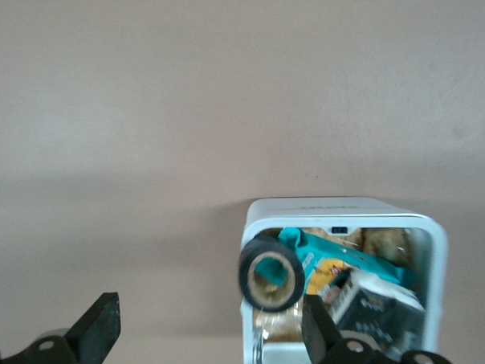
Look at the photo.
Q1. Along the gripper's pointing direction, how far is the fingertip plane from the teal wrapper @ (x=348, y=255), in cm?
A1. I'd say 7.6 centimeters.

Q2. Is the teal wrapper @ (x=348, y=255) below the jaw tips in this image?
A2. Nope.

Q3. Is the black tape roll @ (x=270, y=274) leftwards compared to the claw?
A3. Nope

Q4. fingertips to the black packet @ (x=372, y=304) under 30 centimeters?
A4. Yep

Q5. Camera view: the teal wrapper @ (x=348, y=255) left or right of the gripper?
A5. right

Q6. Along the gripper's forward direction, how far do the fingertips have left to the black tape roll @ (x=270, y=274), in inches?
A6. 2.7 inches more.

